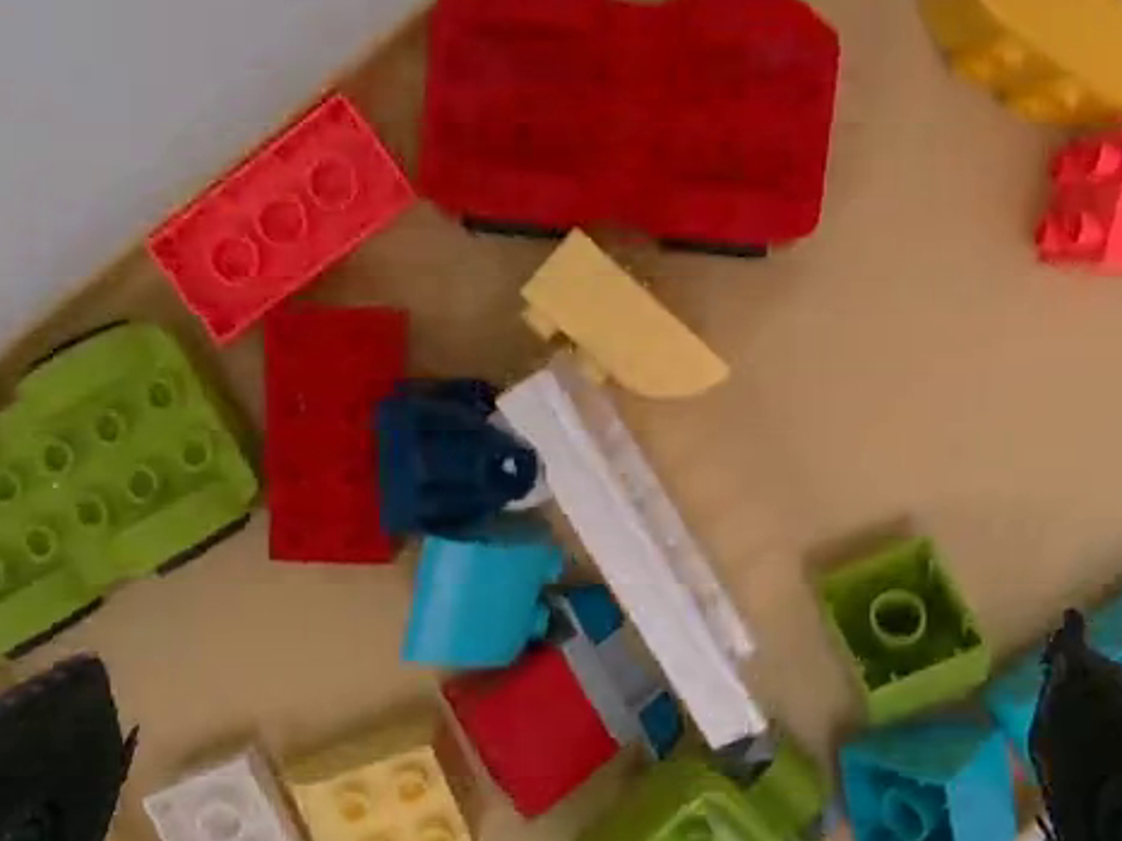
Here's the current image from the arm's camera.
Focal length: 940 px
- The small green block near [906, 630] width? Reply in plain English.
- 0.031m, roughly.
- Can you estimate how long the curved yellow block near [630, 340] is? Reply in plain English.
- I make the curved yellow block near [630, 340] about 0.045m.
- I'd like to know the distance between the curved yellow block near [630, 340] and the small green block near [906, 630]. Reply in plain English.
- 0.102m
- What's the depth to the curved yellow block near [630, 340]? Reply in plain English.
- 0.218m or so.
